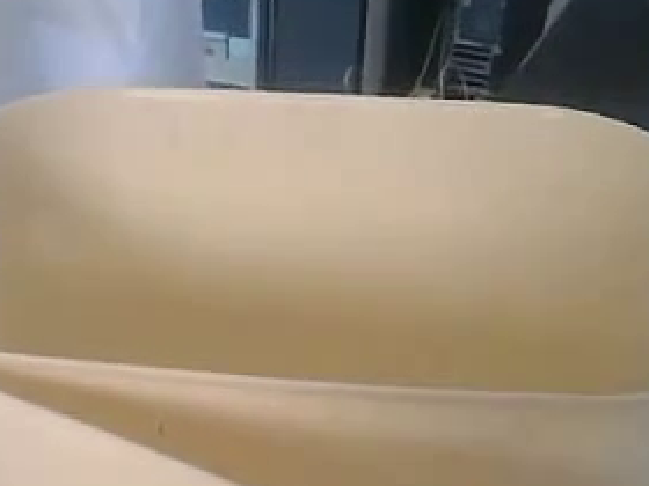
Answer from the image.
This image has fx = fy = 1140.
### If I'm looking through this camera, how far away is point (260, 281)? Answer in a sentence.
It's 45.6 centimeters away.

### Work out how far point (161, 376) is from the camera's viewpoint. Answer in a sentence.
It's 27.5 centimeters away.

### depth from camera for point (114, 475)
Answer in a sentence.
Point (114, 475) sits about 26.0 centimeters away.

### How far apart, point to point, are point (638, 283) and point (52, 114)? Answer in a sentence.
The distance is about 21.8 centimeters.

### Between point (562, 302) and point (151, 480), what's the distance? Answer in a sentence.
I get 21.8 centimeters.

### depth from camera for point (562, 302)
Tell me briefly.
Maybe 43.1 centimeters.

